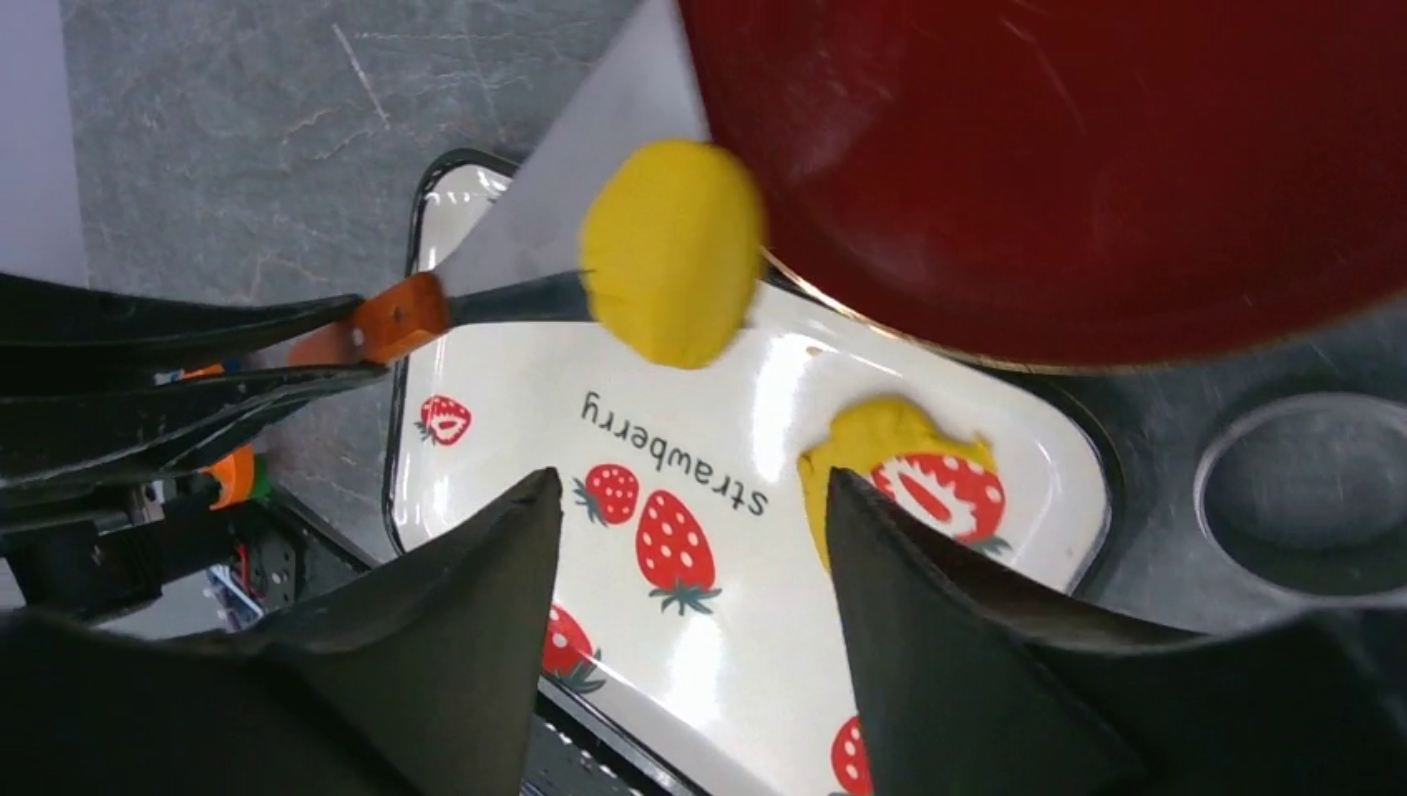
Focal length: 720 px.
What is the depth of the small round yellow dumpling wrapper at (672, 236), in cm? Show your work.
Actual size ≈ 5.2 cm
Endpoints: (672, 141), (672, 365)
Apparent size = 365 - 141 = 224 px
Distance = focal length · actual size / apparent size = 720 · 5.2 / 224 = 16.7 cm
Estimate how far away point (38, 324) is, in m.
0.20
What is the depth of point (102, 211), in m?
0.60
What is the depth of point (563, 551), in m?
0.40
